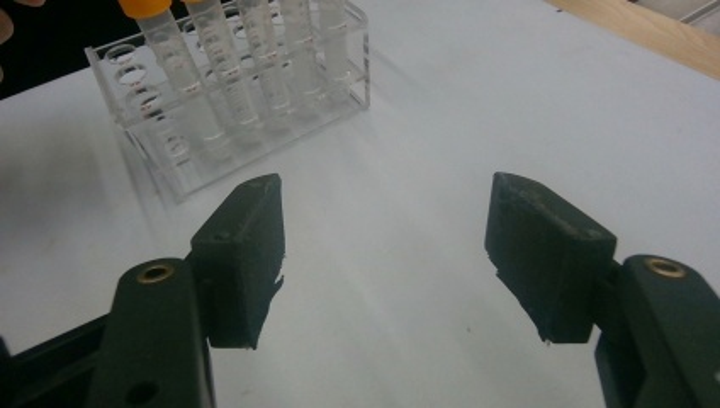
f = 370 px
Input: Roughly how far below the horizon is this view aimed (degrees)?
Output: 55°
